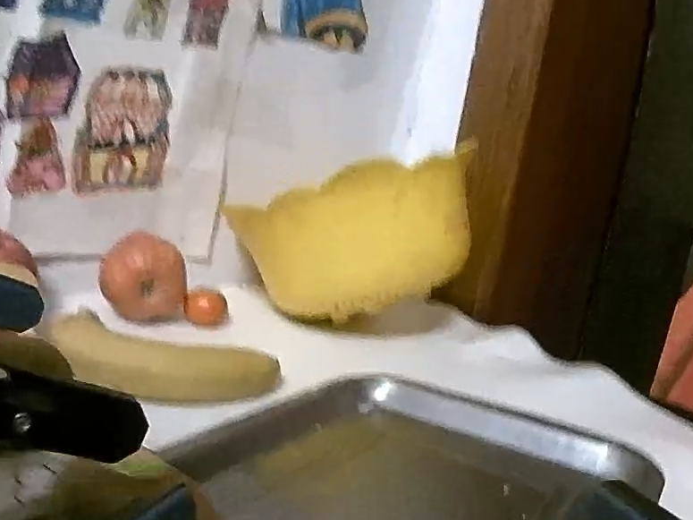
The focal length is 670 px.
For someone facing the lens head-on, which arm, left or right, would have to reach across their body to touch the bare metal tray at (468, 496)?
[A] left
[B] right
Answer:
B
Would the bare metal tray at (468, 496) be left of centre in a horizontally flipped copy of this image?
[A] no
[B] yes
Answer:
B
